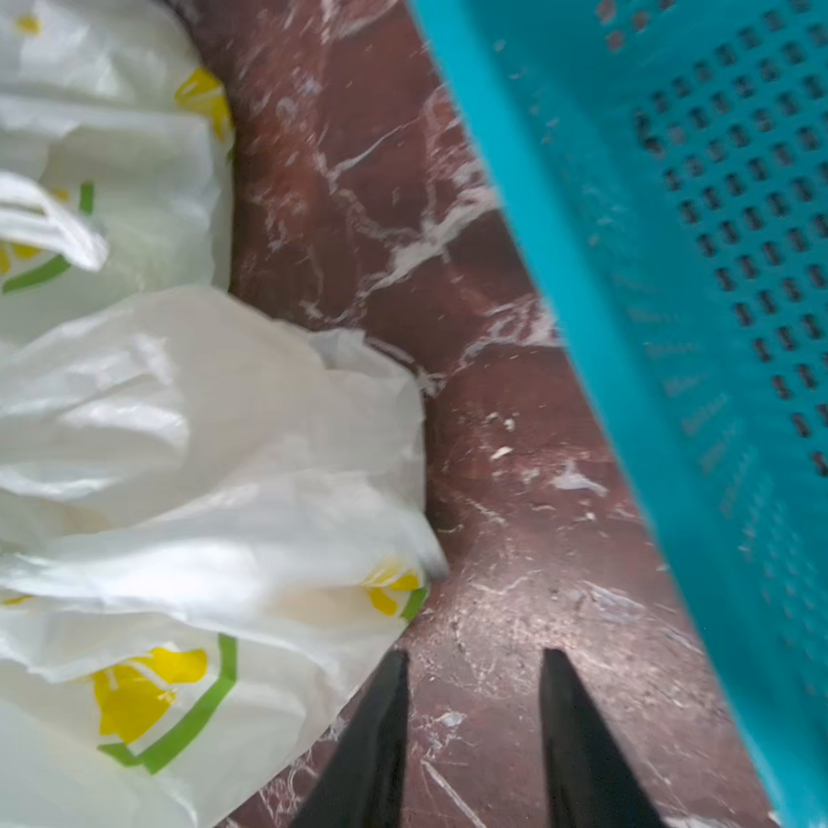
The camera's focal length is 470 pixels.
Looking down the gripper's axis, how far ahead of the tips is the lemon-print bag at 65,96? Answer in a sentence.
The forward offset of the lemon-print bag at 65,96 from the gripper's fingertips along the approach axis is 214 mm.
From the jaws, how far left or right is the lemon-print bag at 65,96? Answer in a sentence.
The sideways correction needed to align the end effector with the lemon-print bag at 65,96 is 209 mm left.
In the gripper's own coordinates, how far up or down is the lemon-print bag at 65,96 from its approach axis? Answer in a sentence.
The TCP, moving up or down in the gripper frame to center on the lemon-print bag at 65,96, needs to go 115 mm up.
